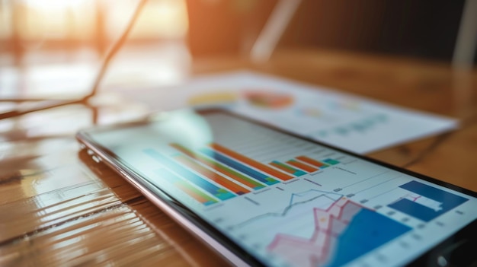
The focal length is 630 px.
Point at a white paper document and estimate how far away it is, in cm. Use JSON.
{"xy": [301, 110], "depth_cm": 44.8}
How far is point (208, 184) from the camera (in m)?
0.279
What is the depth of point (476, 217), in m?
0.254
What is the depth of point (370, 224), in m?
0.249
